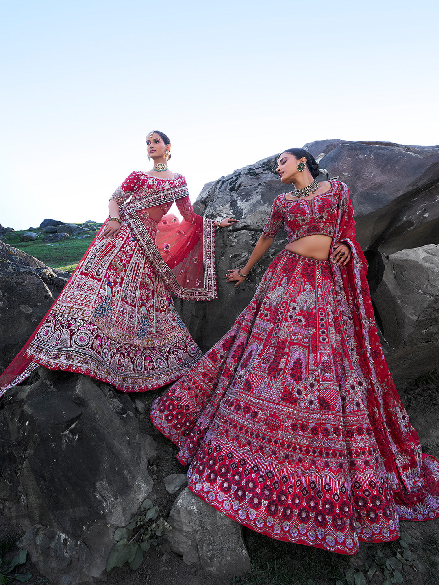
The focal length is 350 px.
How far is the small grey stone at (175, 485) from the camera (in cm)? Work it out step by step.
Endpoints: (163, 480), (186, 480)
Physical size ≈ 18.1 cm
Size in pixels = 186 - 163 = 23 px
Distance = focal length · physical size / size in pixels = 350 · 18.1 / 23 = 275.4 cm
